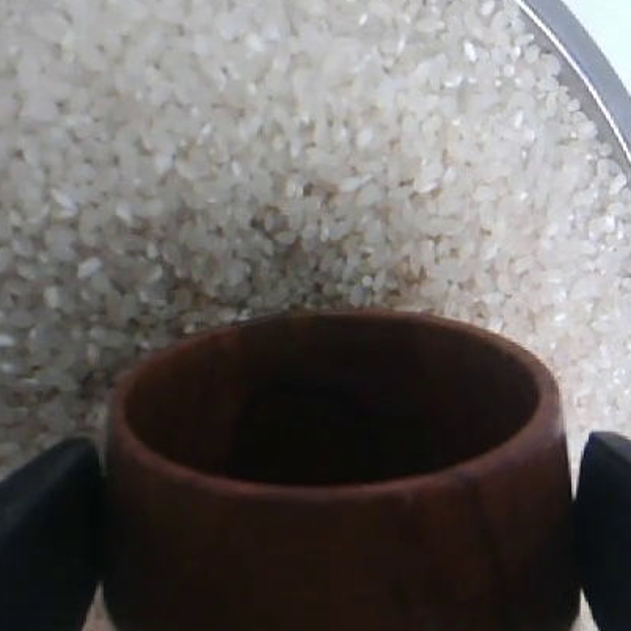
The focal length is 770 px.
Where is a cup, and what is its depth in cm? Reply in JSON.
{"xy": [338, 543], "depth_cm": 8.2}
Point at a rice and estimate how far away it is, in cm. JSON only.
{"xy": [143, 165], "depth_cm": 12.8}
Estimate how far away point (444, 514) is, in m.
0.09
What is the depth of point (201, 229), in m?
0.14
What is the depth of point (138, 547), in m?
0.09
